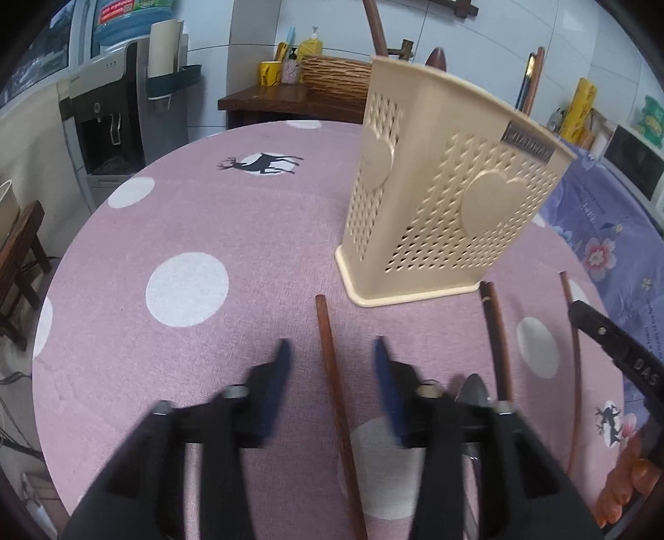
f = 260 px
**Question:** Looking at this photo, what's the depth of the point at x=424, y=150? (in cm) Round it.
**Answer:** approx. 9 cm

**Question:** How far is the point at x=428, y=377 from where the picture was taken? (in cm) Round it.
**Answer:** approx. 15 cm

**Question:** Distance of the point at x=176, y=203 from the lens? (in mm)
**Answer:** approx. 227 mm

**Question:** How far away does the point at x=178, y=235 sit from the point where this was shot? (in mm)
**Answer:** approx. 199 mm

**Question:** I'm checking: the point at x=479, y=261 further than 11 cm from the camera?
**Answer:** yes

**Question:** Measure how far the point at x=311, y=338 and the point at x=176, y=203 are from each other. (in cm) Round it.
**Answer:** approx. 21 cm

